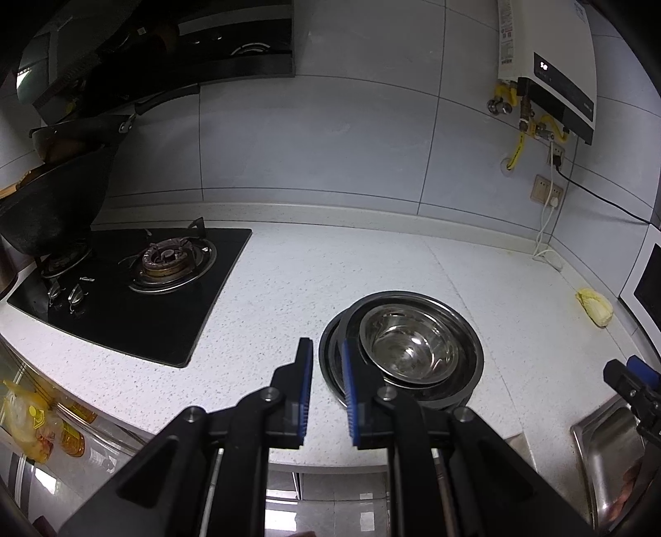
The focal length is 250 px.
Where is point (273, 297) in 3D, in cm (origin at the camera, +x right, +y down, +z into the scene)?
(-8.6, 3.0, 39.4)

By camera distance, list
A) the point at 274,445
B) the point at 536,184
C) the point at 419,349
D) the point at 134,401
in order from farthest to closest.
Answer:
the point at 536,184 → the point at 419,349 → the point at 134,401 → the point at 274,445

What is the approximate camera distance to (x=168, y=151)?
514 mm

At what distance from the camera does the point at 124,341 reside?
267 mm

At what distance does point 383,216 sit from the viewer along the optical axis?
0.622 m

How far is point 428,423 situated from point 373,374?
0.098ft

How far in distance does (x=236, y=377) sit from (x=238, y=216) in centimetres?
46.3

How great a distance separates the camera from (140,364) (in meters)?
0.251

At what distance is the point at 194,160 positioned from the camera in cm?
53.7

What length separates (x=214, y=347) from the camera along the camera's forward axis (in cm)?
29.8

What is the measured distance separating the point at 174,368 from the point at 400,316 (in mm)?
299

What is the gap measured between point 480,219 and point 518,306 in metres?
0.313

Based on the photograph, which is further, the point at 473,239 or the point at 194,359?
the point at 473,239

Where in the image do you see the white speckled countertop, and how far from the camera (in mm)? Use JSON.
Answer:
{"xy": [331, 269], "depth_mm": 473}

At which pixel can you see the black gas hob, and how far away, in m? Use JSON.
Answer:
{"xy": [136, 289], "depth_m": 0.351}

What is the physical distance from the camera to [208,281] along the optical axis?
0.402 meters

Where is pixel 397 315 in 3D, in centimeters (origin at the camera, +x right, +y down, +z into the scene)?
(9.1, 4.9, 32.3)

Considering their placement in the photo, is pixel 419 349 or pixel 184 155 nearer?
pixel 419 349

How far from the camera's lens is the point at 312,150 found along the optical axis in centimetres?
54.1
